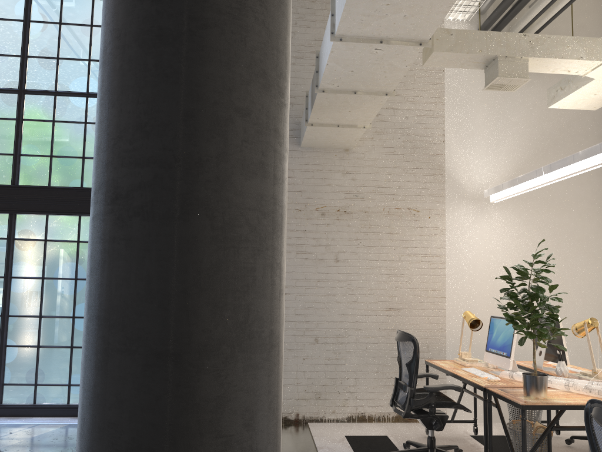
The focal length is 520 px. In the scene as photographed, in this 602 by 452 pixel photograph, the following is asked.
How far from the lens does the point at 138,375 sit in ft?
3.81

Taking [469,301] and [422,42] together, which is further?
[469,301]

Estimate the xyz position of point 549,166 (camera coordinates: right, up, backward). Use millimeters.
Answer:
(2086, 569, -4378)

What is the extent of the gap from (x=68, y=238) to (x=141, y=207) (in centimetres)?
518

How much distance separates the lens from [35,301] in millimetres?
5775

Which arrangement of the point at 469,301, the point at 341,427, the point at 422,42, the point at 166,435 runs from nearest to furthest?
the point at 166,435
the point at 422,42
the point at 341,427
the point at 469,301

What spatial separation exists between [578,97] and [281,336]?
13.6 feet

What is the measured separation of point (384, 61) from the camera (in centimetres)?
357

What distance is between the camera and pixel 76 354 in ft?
18.9

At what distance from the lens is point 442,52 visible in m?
3.63

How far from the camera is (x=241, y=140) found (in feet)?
4.13

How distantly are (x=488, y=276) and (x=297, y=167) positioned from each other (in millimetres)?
2482

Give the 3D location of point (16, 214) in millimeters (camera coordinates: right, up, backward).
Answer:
(-3189, 219, -5848)

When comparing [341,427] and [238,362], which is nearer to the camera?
[238,362]

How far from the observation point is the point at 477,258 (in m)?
5.90

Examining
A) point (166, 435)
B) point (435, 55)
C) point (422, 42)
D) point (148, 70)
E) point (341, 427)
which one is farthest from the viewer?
point (341, 427)

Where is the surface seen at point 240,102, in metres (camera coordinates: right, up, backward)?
(-0.15, 0.32, -1.27)

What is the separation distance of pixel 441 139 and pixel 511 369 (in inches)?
111

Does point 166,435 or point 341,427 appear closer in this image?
point 166,435

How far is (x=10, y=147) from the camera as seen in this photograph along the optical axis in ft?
19.4

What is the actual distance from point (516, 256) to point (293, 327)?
8.73 ft

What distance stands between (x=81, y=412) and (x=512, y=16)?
19.7 feet

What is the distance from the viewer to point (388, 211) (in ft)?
19.3
